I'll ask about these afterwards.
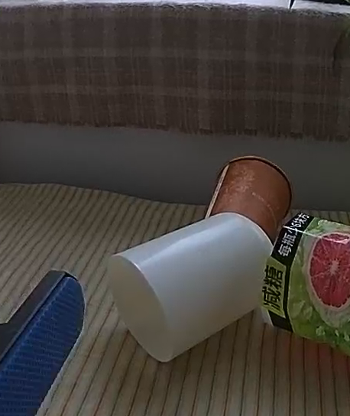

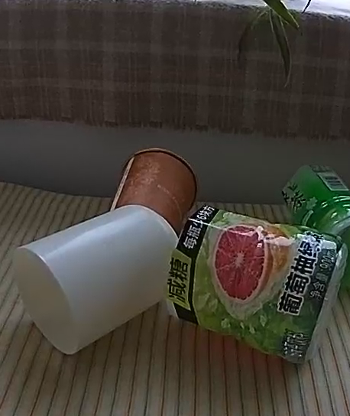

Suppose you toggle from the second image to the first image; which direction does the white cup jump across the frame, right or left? Right.
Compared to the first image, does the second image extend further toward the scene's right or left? Right.
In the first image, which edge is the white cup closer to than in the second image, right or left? Right.
